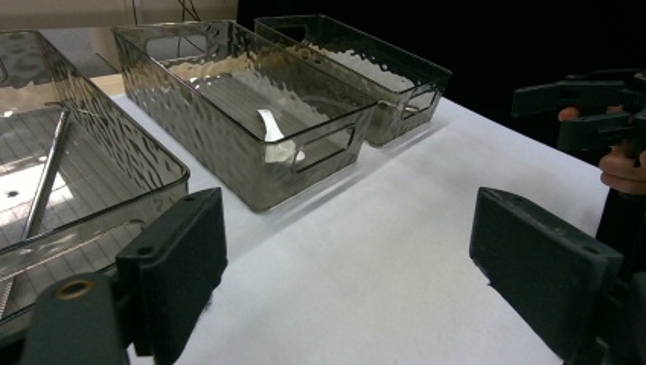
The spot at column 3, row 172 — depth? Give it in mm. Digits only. 270
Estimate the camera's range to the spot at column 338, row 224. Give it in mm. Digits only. 303
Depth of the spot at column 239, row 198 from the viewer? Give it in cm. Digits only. 30.1
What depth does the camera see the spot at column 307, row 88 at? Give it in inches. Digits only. 15.6
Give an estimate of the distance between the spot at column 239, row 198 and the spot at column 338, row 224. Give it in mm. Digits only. 93
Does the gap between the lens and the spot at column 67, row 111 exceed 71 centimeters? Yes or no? No
